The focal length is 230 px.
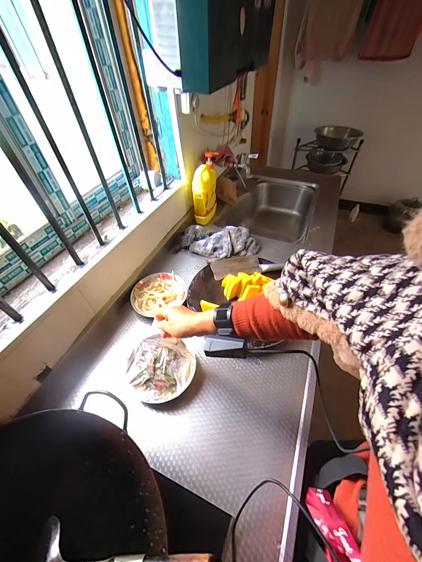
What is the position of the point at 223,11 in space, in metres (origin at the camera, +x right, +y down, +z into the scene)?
(0.032, -0.671, 0.575)

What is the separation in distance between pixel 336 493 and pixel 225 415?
23.2cm

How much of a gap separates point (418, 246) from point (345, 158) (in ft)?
6.985

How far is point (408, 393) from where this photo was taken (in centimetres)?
13.8

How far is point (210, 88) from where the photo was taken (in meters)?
0.548

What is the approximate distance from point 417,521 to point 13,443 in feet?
1.722

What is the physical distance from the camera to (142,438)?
486mm

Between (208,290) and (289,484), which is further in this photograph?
(208,290)

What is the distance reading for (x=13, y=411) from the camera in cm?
47.0

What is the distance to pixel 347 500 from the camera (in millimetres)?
325

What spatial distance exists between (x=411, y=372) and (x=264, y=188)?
4.153 ft

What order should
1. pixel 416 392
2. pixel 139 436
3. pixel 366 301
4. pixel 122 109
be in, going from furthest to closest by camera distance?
1. pixel 122 109
2. pixel 139 436
3. pixel 366 301
4. pixel 416 392

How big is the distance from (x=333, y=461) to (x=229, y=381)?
243 mm

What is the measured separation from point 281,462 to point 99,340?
20.53 inches

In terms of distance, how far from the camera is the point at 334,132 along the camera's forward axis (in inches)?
68.62

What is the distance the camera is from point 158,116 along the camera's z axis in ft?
2.437

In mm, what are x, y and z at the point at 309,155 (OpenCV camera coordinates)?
(744, -944, 1747)

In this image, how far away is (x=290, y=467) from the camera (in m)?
0.454

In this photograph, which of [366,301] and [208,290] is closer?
[366,301]

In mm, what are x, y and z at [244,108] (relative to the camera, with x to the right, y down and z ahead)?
(161, -836, 1120)

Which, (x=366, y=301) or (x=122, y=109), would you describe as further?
(x=122, y=109)

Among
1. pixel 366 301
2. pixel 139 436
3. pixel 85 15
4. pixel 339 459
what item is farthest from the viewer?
pixel 85 15

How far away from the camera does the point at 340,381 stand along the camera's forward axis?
0.390m
